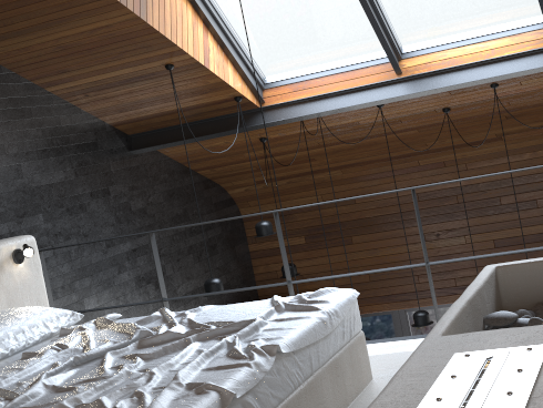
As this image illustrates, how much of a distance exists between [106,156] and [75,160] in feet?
1.67

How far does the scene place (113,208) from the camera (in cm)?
894

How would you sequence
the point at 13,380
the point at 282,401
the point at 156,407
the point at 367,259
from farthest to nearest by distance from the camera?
the point at 367,259 → the point at 13,380 → the point at 282,401 → the point at 156,407

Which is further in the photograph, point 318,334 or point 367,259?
point 367,259

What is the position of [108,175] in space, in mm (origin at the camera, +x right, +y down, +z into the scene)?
(-1483, -258, 8936)

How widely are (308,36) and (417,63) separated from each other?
959 millimetres

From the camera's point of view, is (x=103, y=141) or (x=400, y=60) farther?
(x=103, y=141)

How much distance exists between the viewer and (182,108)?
28.8ft

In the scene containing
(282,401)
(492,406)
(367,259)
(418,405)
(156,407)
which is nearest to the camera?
(492,406)

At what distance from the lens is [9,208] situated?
7.57 meters

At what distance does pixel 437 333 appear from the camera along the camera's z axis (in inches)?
139

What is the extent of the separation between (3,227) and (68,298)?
3.04ft

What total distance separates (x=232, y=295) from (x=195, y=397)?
7828mm

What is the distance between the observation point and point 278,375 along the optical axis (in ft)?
11.7

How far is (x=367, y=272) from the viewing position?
20.3ft

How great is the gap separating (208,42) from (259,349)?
494 cm

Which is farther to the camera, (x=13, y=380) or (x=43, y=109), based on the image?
(x=43, y=109)

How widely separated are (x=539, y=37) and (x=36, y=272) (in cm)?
459

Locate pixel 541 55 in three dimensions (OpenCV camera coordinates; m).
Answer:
(2.19, -1.20, 7.92)

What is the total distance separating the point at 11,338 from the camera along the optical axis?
456 centimetres

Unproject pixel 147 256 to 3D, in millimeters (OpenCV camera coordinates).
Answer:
(-1172, 498, 9367)

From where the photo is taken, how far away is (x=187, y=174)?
1038 centimetres

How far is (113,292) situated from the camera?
873 centimetres
